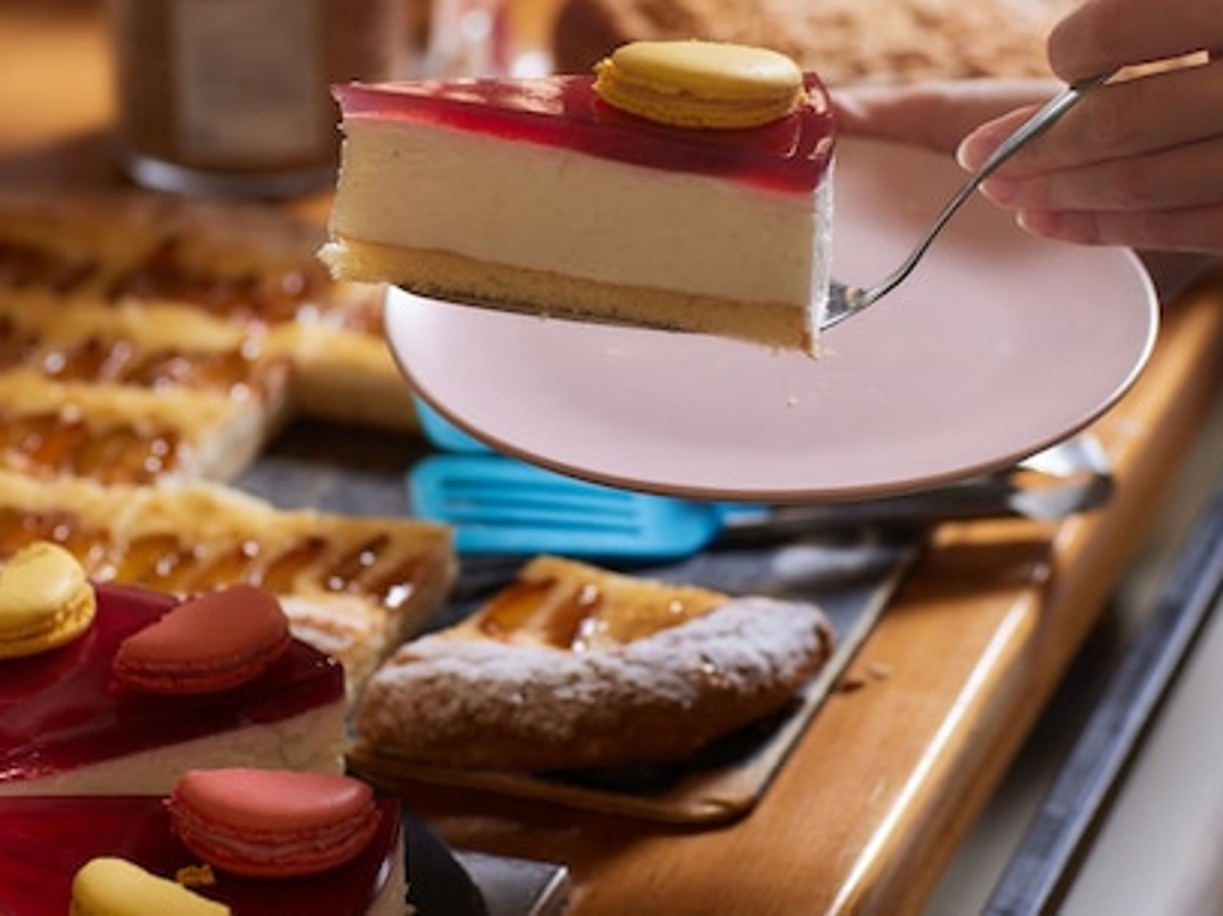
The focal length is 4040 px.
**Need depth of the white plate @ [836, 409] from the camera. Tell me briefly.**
Somewhere near 96.2 cm.

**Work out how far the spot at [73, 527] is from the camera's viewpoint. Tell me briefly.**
Depth: 107.5 cm.

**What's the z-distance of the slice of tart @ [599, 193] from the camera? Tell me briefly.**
Roughly 92.3 cm from the viewpoint.

